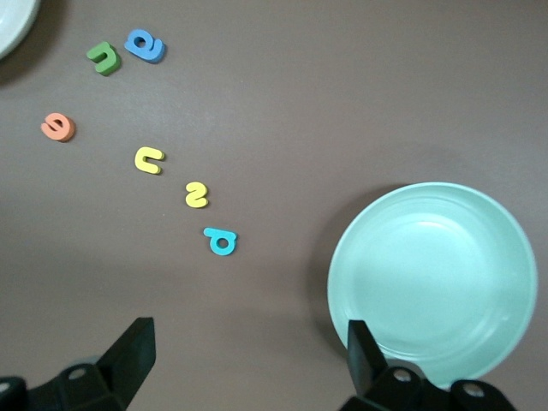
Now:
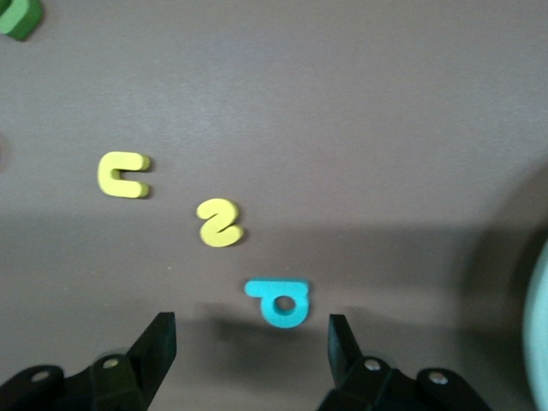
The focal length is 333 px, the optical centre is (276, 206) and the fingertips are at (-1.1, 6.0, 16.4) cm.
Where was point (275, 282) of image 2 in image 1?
[219, 230]
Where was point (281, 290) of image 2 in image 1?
[222, 235]
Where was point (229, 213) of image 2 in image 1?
[203, 191]
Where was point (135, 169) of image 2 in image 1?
[156, 158]
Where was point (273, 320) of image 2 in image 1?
[215, 250]
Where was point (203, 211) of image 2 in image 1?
[189, 187]
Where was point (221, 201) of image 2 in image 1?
[199, 184]
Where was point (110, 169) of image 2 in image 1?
[143, 155]
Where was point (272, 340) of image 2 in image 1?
[212, 260]
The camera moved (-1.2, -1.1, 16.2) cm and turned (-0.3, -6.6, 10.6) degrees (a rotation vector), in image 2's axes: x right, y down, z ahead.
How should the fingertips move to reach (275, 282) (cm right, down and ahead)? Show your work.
Same point in image 1: (219, 230)
Lens distortion: small
Without the rotation = (219, 230) rotated by (0.3, 6.6, -10.6) degrees = (263, 234)
Disparity in y = 234 - 282 = -48 px
Pixels from centre = 234 - 206 = 28 px
Depth = (focal length * move down - pixels from centre * move ahead) / disparity = (333 * (-1.1) - 28 * 16.2) / (-48) = (-366.3 - 453.6) / (-48) = -819.9 / (-48) = 17.1 cm
Right of the camera = (x - centre x) * depth / focal length = (275 - 276) * 17.1 / 333 = -0.1 cm
Down from the camera = (y - centre y) * depth / focal length = (282 - 206) * 17.1 / 333 = 3.9 cm
From the fingertips = (right, down, depth) - fingertips = (-0.1, 3.9, 17.1) - (-1.1, 6.0, 16.4) = (1.0, -2.1, 0.7) cm
If I closed now, would that point be between the fingertips? no
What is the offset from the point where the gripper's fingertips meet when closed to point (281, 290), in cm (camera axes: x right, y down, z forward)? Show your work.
Same point in image 1: (222, 235)
Lens distortion: small
Without the rotation = (222, 235) rotated by (0.3, 6.6, -10.6) degrees = (267, 239)
Disparity in y = 239 - 290 = -51 px
Pixels from centre = 239 - 206 = 33 px
Depth = (focal length * move down - pixels from centre * move ahead) / disparity = (333 * (-1.1) - 33 * 16.2) / (-51) = (-366.3 - 534.6) / (-51) = -900.9 / (-51) = 17.7 cm
Right of the camera = (x - centre x) * depth / focal length = (281 - 276) * 17.7 / 333 = 0.3 cm
Down from the camera = (y - centre y) * depth / focal length = (290 - 206) * 17.7 / 333 = 4.5 cm
From the fingertips = (right, down, depth) - fingertips = (0.3, 4.5, 17.7) - (-1.1, 6.0, 16.4) = (1.4, -1.5, 1.3) cm
If I closed now, would that point be between the fingertips? maybe
